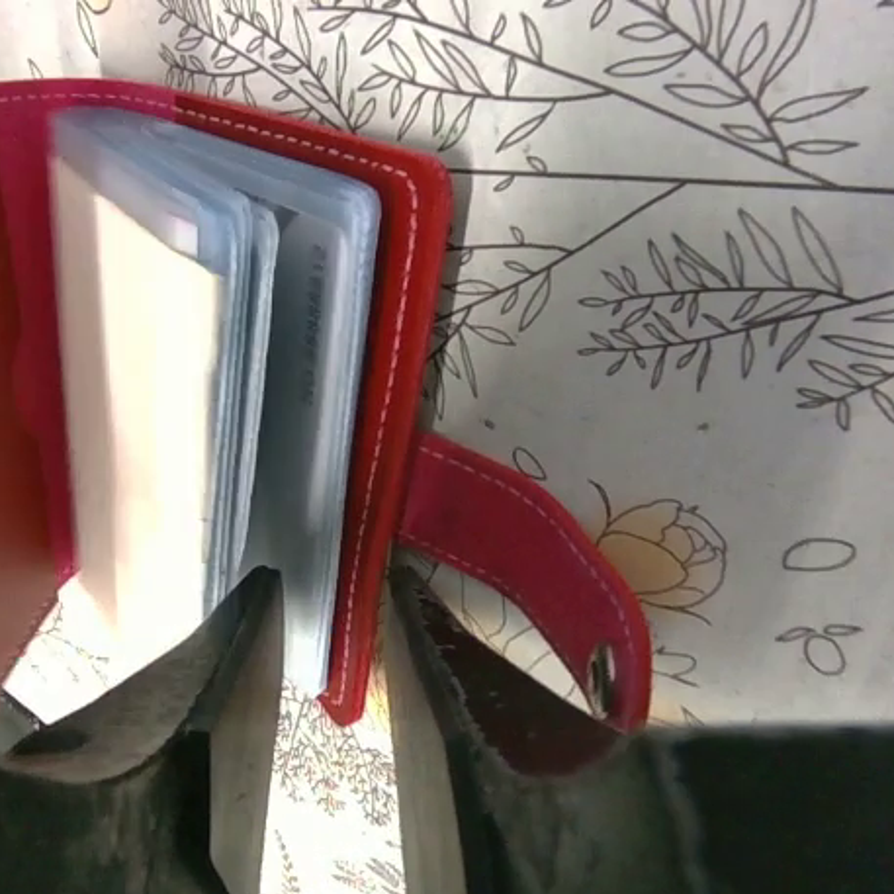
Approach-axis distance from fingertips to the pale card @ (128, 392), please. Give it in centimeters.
Approx. 2.3 cm.
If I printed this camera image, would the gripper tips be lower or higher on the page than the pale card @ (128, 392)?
Lower.
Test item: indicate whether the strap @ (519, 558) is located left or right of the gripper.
Right.
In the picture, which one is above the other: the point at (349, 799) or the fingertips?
The fingertips.
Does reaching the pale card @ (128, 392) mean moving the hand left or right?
Left.
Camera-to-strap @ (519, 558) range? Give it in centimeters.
Approx. 12.8 cm.
